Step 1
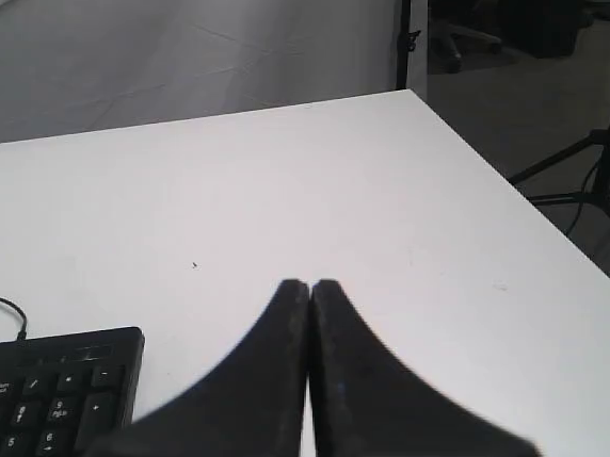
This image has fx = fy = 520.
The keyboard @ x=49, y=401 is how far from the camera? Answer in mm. 309 millimeters.
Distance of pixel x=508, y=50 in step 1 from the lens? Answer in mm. 2795 millimeters.
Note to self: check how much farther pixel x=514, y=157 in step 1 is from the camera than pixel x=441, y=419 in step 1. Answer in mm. 1818 millimeters.
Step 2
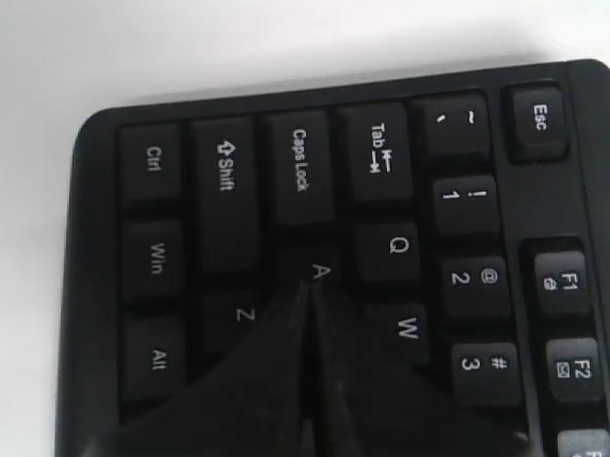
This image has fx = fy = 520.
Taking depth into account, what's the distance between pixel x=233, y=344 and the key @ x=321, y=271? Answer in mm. 28 millimeters.
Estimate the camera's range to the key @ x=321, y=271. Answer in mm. 127 millimeters.
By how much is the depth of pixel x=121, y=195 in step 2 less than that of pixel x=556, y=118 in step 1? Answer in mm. 1970 millimeters.
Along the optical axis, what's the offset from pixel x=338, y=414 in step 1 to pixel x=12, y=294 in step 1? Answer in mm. 332 millimeters.
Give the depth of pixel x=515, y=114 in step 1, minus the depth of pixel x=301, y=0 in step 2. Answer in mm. 2006 millimeters.
